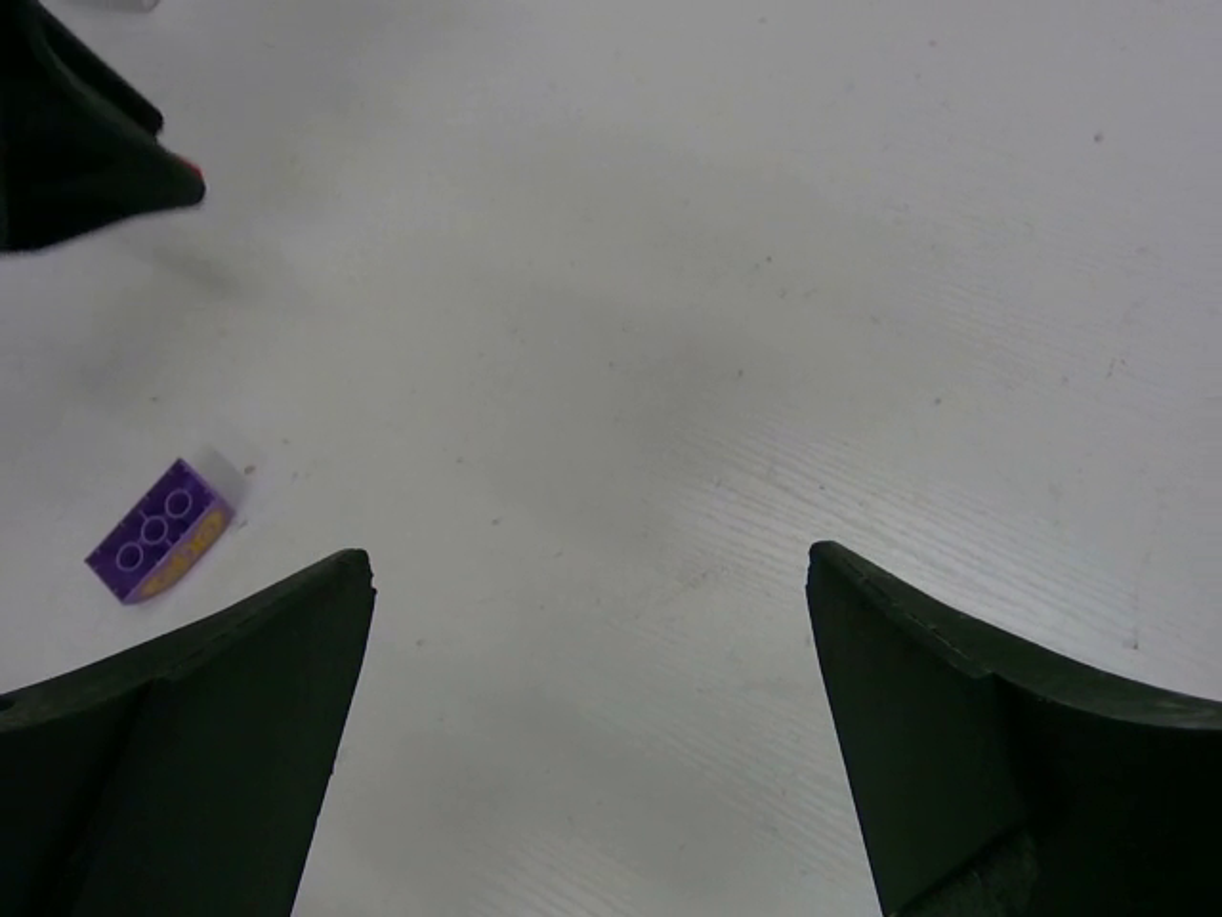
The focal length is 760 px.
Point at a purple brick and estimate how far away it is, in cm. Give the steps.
Pixel: (180, 516)
Opposite edges: (113, 590), (209, 487)
Apparent span = sqrt((209 - 113)^2 + (590 - 487)^2) = 141 px
Real span ≈ 6.2 cm
Depth = focal length * real span / apparent span = 760 * 6.2 / 141 = 33.4 cm
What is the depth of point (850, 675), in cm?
12.2
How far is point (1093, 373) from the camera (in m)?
0.324
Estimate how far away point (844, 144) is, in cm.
36.6
